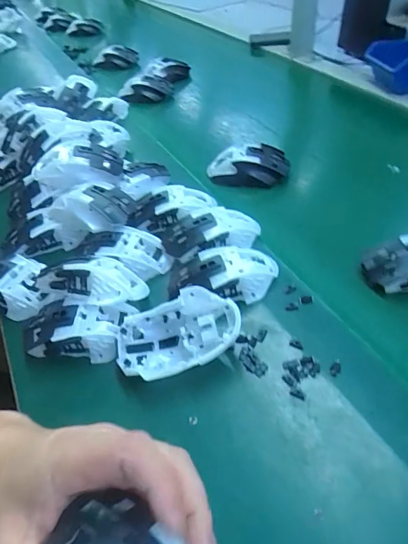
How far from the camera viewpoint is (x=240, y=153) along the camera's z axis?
56.5 cm

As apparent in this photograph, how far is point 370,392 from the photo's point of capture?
1.091ft

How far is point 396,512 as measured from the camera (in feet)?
0.881

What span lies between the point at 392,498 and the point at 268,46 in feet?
3.201

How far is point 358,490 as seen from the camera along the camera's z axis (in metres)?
0.281

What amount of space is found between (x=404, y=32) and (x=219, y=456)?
33.35 inches

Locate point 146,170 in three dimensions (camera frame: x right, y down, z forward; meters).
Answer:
(-0.081, -0.141, 0.554)

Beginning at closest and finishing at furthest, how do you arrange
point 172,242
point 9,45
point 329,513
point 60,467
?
1. point 60,467
2. point 329,513
3. point 172,242
4. point 9,45

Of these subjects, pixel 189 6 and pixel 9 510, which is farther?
pixel 189 6

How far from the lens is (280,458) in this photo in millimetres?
306

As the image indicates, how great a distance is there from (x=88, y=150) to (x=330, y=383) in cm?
41.6

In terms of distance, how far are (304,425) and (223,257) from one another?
17.7 centimetres

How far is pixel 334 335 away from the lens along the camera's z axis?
37.1 cm

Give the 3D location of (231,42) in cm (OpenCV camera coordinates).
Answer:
(7.7, -63.6, 110.2)

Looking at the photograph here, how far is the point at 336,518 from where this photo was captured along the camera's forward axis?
0.901 ft

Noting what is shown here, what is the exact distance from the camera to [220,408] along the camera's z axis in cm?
33.9

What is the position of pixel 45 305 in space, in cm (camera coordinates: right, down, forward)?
(-16.7, 3.5, 41.9)

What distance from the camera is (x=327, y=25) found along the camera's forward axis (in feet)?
3.396

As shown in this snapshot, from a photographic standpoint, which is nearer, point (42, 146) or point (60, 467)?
point (60, 467)

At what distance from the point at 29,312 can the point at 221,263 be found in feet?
0.707

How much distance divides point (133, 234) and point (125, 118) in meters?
0.392

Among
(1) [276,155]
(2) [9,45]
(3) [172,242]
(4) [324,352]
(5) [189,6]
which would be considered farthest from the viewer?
(5) [189,6]

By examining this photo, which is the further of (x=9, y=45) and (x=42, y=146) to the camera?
(x=9, y=45)
